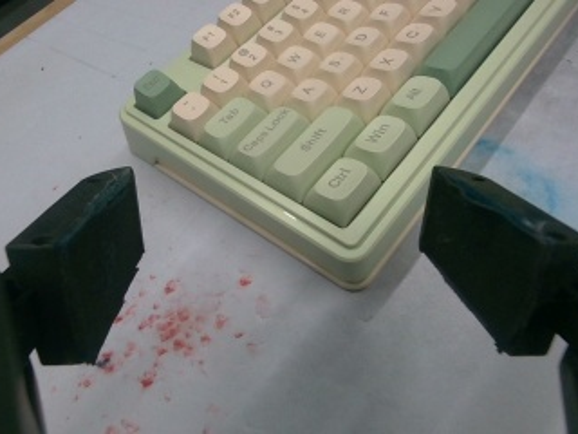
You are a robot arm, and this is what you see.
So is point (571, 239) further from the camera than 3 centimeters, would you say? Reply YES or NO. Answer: YES
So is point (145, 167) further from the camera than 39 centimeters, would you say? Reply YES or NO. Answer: NO
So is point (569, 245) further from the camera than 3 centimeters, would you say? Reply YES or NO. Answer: YES
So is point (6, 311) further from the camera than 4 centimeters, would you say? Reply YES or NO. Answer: YES
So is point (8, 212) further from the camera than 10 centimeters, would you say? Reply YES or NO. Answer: YES
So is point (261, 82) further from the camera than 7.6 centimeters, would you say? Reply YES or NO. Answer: YES
